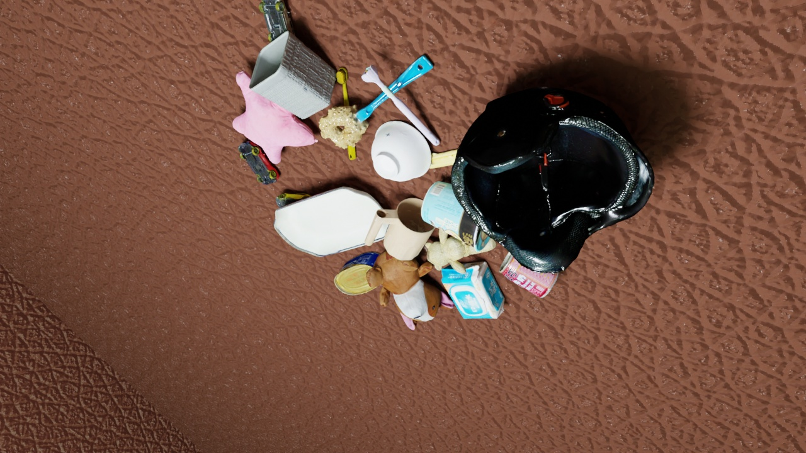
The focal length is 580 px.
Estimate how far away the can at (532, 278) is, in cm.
108.7
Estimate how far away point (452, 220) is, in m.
0.989
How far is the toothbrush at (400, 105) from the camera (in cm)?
96.5
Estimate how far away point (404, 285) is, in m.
1.174
